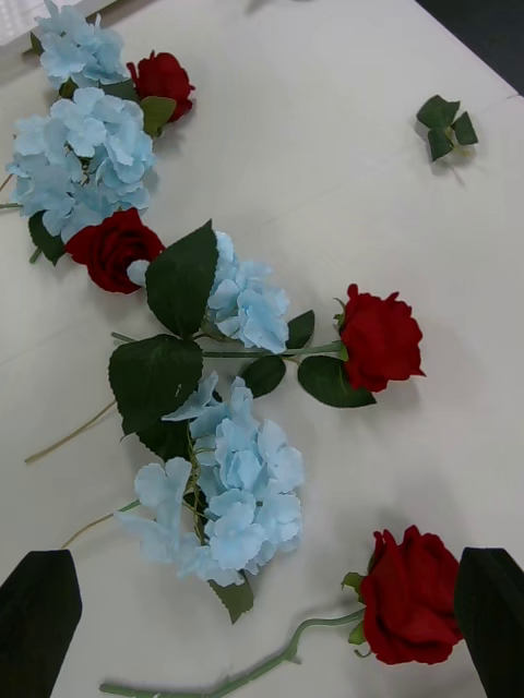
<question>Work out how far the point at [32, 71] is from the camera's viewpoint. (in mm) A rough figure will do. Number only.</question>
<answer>676</answer>
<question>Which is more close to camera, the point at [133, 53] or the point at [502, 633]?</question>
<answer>point at [502, 633]</answer>
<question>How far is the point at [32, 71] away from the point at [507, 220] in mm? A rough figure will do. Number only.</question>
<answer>729</answer>
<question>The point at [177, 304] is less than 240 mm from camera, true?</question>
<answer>No</answer>
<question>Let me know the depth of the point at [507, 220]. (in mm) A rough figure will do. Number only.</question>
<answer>412</answer>
